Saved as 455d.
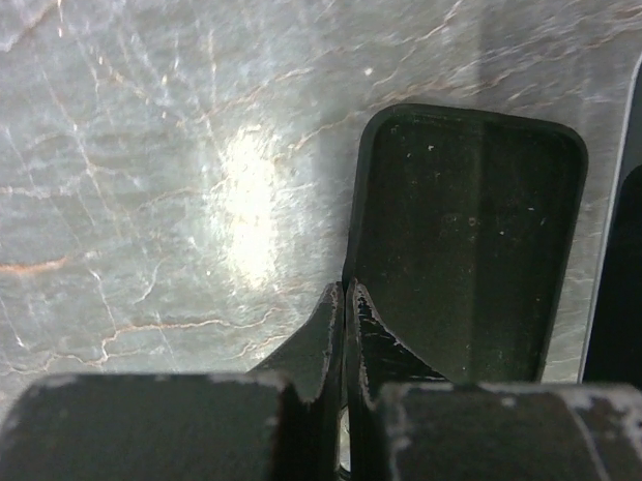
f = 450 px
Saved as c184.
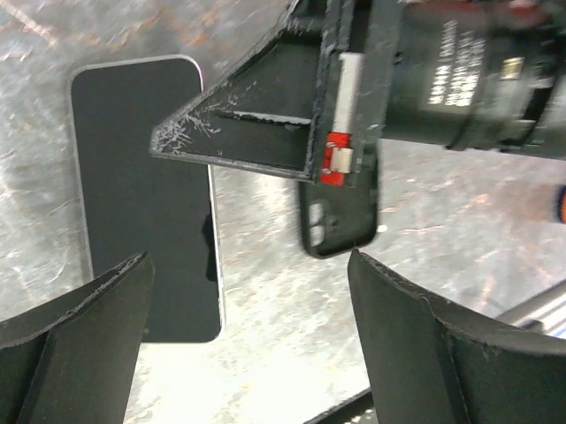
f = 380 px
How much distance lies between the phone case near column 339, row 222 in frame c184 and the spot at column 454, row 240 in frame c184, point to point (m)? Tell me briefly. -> About 0.169 m apart.
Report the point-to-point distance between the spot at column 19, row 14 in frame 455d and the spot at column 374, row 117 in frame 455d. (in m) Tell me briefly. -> My estimate is 0.122 m.
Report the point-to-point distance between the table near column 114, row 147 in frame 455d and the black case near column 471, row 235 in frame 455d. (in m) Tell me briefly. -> Somewhere around 0.130 m.
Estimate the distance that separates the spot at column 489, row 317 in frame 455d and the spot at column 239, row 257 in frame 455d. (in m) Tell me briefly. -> It's about 0.096 m.
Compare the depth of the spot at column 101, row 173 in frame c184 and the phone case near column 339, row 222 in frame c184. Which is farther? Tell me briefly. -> I'd go with the phone case near column 339, row 222 in frame c184.
